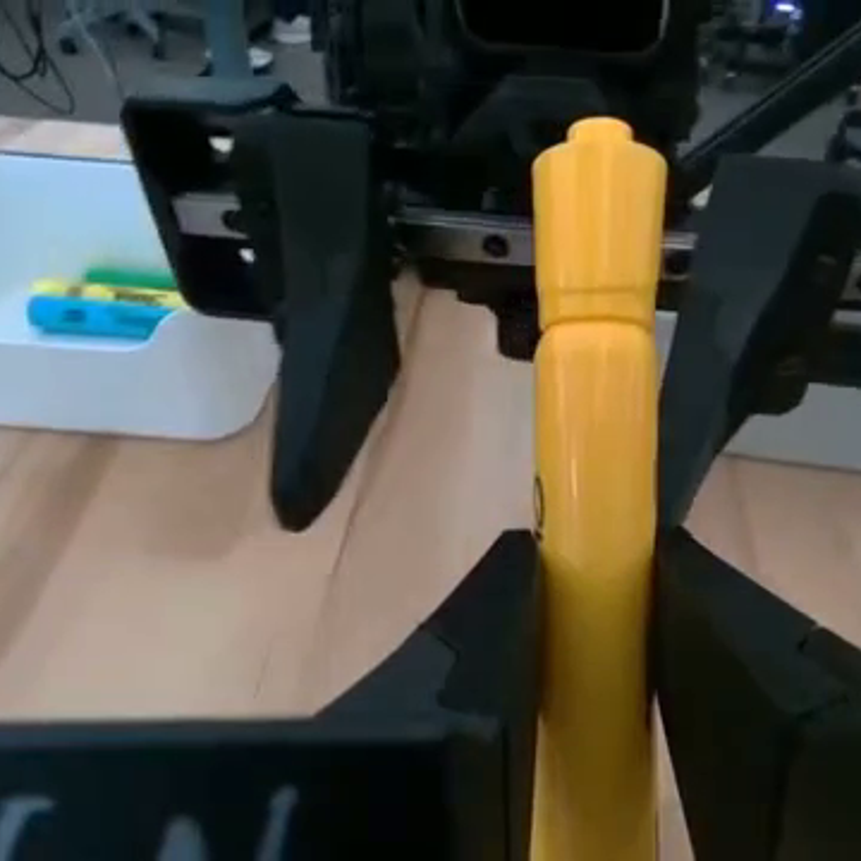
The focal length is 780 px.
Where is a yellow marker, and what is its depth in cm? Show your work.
Pixel: (599, 178)
Endpoints: (536, 489), (654, 489)
Span in the image = 654 - 536 = 118 px
Physical span ≈ 1.5 cm
Distance = focal length * physical span / span in the image = 780 * 1.5 / 118 = 9.9 cm
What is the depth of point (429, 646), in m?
0.072
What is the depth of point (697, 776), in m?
0.080
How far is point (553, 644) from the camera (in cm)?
9.6
